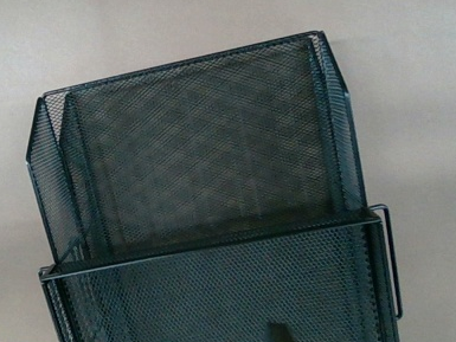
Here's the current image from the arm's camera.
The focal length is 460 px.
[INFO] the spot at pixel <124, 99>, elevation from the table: 0 millimeters.
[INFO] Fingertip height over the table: 312 millimeters.
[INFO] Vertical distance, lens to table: 459 millimeters.
